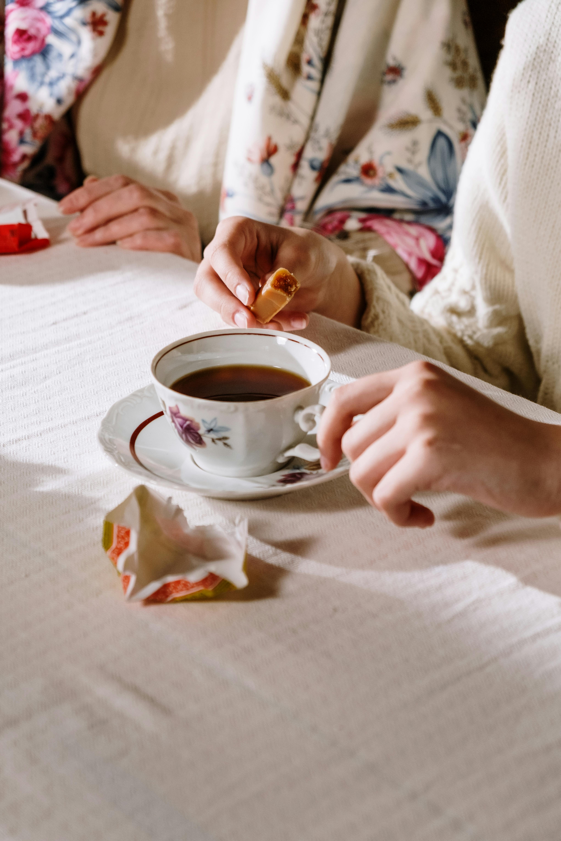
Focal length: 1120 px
Tell me how wide the white teacup seen at (x=240, y=420) is. Report lengths in millimeters. Tell me briefly.
Around 89 millimeters, I'd say.
Work out whether the bitten caramel candy or the crumpled candy wrapper seen at (x=171, y=552) is the more distant one. Answer in a sentence.
The bitten caramel candy sits farther back.
I'm wondering whether the bitten caramel candy is less wide than 30 millimeters.
yes
What is the depth value of the white teacup seen at (x=240, y=420)? Report lengths in millimeters. Tell me briefly.
577 millimeters from the camera.
